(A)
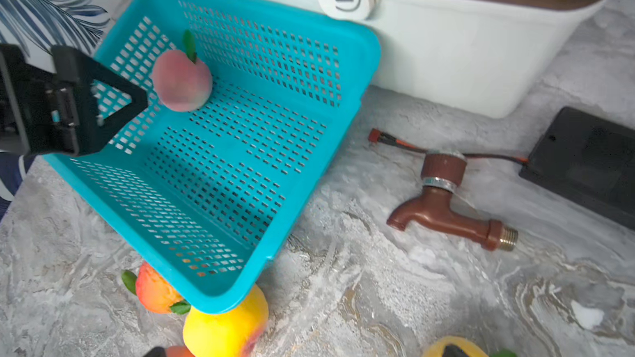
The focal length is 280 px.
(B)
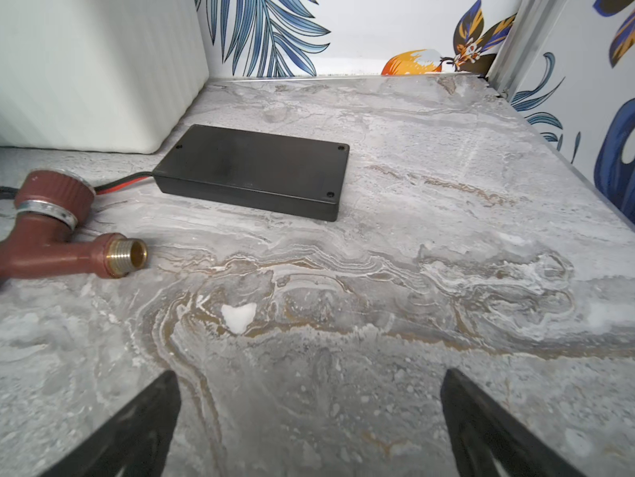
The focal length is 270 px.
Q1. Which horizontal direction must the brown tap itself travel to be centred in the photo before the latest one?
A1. left

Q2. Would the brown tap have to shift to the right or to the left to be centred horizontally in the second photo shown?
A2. right

